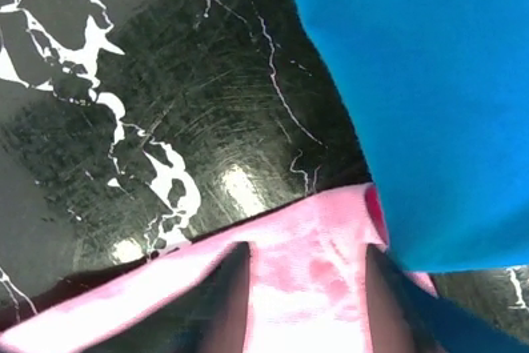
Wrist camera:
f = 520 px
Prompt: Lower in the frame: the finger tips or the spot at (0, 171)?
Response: the finger tips

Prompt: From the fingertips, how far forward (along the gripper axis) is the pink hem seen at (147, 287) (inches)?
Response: 0.5 inches

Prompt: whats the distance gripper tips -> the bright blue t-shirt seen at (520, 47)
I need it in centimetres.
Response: 7.7 centimetres

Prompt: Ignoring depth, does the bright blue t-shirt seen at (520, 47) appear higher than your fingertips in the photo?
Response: yes

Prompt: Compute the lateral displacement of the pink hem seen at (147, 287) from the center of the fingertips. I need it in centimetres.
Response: left by 5.9 centimetres

